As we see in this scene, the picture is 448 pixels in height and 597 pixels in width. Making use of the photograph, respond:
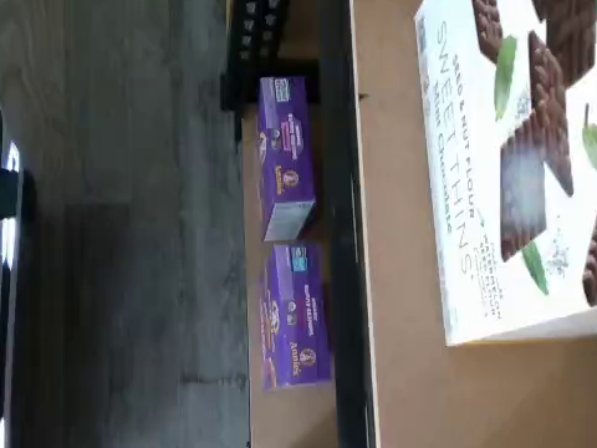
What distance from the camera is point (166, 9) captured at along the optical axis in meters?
1.097

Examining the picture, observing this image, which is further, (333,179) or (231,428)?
(231,428)

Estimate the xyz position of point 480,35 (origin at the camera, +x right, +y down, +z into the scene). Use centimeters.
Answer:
(5.9, -6.1, 24.3)

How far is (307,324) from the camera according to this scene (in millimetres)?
735

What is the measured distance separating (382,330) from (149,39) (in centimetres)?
88.5

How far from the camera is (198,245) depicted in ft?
3.337

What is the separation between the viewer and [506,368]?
0.290m

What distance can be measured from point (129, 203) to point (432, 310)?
2.560 ft

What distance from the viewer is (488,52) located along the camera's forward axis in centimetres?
23.7

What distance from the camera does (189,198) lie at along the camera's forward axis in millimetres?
1032

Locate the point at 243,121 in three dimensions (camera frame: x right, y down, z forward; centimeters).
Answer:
(-7.5, -13.8, 101.3)

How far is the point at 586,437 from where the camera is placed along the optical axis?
287 mm

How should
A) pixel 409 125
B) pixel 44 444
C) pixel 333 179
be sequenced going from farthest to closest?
pixel 44 444 → pixel 333 179 → pixel 409 125

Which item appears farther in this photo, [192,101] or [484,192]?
[192,101]

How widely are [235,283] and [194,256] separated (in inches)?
2.57

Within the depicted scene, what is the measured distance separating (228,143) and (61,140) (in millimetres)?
222

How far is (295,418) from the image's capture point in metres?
0.912

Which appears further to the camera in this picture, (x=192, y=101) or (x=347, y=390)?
(x=192, y=101)

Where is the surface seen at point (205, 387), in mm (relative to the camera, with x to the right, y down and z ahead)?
(-119, 210, 971)

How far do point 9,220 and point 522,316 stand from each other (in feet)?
1.851

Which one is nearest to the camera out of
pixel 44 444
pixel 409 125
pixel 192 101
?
pixel 409 125

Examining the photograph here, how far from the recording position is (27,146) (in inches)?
40.13

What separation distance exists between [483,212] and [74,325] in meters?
0.814
